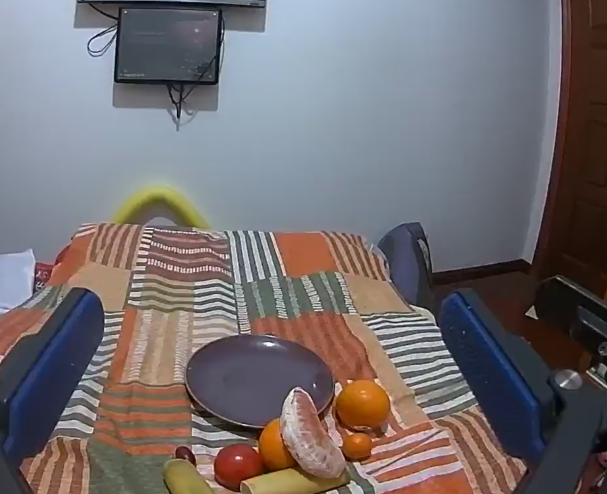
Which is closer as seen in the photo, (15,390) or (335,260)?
(15,390)

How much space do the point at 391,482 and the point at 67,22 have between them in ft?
5.443

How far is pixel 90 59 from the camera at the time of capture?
1253mm

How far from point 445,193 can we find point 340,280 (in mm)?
1338

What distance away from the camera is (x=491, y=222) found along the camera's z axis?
6.927 ft

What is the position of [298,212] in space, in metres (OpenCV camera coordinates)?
(-0.021, -0.145, 1.735)

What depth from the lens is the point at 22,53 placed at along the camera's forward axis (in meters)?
1.153

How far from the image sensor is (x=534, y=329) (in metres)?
1.714

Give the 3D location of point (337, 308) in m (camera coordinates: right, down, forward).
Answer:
(0.062, 0.112, 0.730)

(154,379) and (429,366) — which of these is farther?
(429,366)

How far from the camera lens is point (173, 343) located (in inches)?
22.74

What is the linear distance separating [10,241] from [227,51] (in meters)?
1.221

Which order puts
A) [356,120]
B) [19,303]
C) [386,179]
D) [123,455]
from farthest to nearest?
[386,179] → [356,120] → [19,303] → [123,455]

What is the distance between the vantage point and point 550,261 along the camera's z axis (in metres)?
2.090

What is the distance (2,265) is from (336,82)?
1390 mm

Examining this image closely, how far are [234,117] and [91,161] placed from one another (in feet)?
1.962

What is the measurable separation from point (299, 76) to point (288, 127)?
8.34 inches

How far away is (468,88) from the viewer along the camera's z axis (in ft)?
5.776

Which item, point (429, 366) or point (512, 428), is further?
point (429, 366)

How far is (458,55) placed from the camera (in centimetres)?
168.3

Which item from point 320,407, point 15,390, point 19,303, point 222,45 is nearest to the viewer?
point 15,390

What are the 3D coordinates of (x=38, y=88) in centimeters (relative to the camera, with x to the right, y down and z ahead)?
(-101.8, -57.1, 122.7)

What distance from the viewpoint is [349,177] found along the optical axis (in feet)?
5.710
